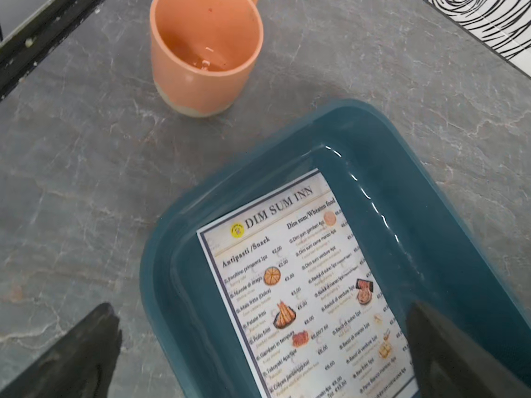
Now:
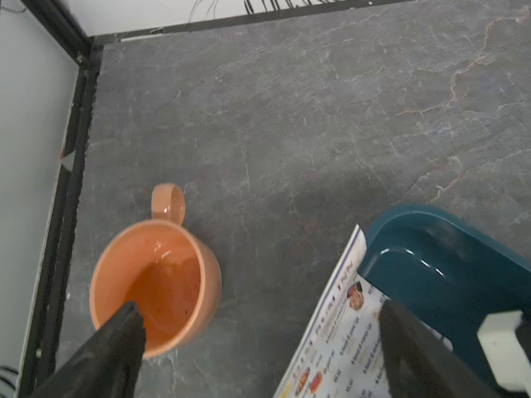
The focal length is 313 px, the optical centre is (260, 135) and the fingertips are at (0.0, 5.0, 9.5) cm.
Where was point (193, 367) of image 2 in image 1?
[170, 140]
